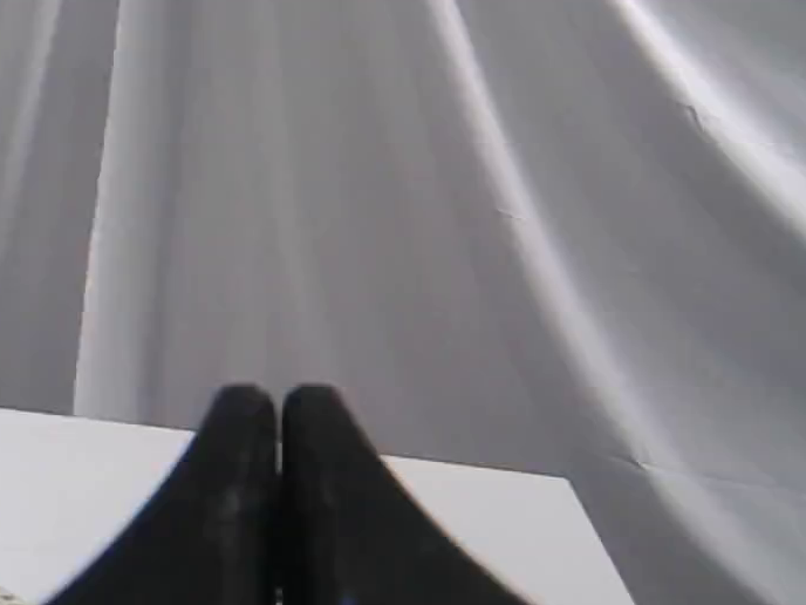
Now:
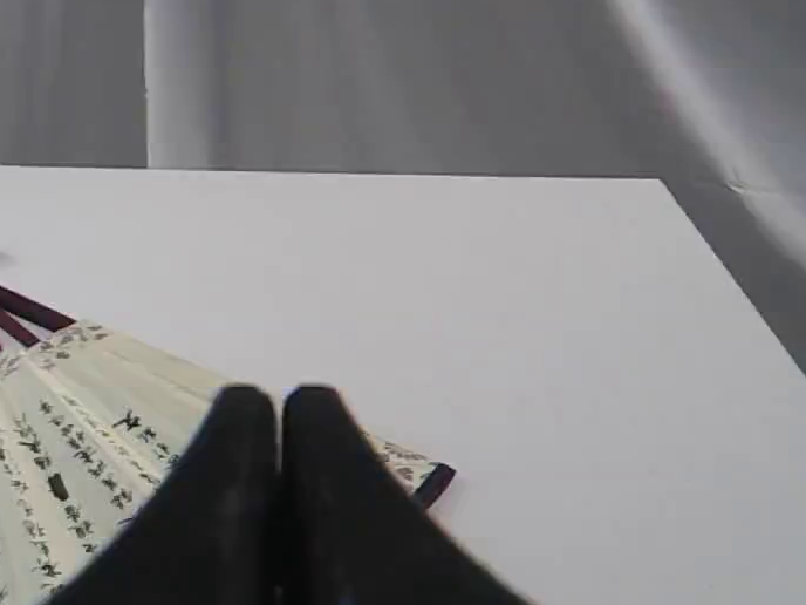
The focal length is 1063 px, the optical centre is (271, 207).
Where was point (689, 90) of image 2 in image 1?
[603, 366]
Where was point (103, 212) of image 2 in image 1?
[30, 465]
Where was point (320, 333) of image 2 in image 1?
out of view
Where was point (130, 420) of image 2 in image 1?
out of view
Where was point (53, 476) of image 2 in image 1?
out of view
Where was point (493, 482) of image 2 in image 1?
out of view
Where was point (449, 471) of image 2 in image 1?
out of view
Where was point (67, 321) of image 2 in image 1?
out of view
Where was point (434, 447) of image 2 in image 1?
out of view
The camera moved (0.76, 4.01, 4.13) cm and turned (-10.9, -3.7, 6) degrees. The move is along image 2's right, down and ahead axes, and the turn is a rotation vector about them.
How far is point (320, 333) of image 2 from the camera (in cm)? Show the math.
Same point in image 1: out of view, so can't triangulate
Estimated depth ≈ 52.5 cm
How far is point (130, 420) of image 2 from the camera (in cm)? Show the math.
Same point in image 1: out of view, so can't triangulate
Estimated depth ≈ 45.7 cm
